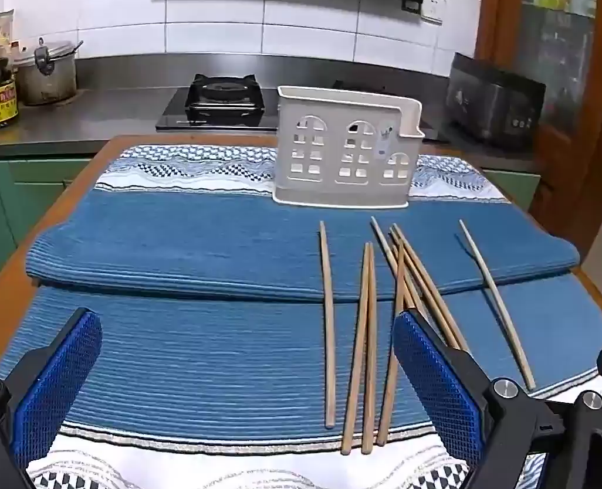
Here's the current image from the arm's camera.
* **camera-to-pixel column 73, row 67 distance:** 87.8 centimetres
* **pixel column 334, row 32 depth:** 108.0 centimetres
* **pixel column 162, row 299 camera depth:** 31.5 centimetres
